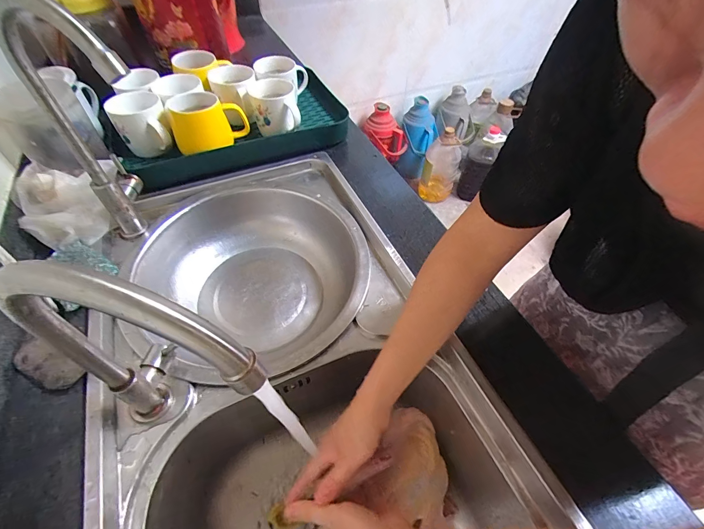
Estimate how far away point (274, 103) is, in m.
0.589
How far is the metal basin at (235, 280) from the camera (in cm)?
53.1
